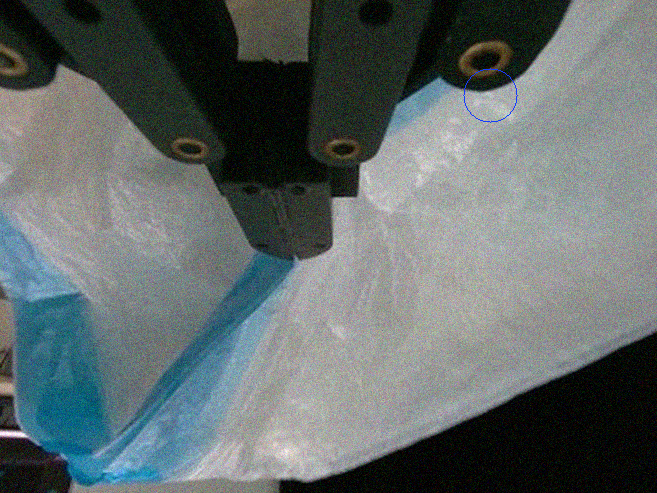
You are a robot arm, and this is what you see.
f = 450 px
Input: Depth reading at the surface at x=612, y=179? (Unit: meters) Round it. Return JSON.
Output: {"value_m": 0.12}
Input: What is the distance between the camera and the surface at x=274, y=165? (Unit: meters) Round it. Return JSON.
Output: {"value_m": 0.07}
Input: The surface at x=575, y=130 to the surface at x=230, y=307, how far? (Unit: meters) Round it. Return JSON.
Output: {"value_m": 0.09}
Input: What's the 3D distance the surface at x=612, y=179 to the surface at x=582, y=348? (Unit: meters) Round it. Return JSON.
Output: {"value_m": 0.05}
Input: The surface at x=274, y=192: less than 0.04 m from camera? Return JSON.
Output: {"value": false}
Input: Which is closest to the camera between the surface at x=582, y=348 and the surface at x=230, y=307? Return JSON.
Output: {"value": "surface at x=230, y=307"}
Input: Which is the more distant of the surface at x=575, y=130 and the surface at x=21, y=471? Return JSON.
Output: {"value": "surface at x=21, y=471"}
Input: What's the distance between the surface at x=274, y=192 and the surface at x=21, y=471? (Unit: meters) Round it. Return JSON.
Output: {"value_m": 1.79}
